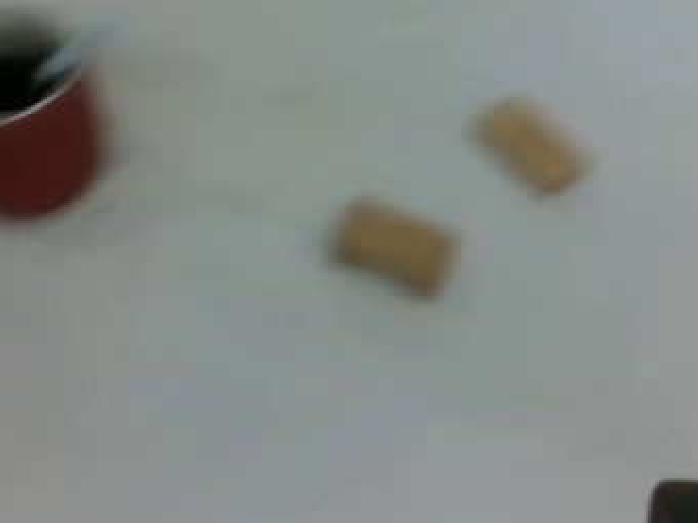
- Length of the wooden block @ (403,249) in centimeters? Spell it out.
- six centimetres
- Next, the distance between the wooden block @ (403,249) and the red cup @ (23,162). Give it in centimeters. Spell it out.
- twenty centimetres
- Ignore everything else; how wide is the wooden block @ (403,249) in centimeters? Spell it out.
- three centimetres
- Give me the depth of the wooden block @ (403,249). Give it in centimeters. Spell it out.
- sixty-five centimetres
